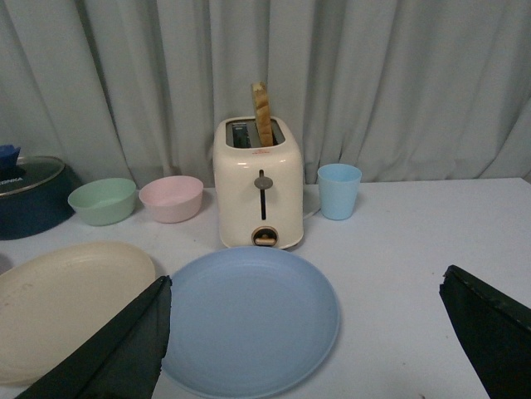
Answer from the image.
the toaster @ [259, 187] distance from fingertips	338 mm.
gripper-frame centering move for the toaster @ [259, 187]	18 mm left and 130 mm down.
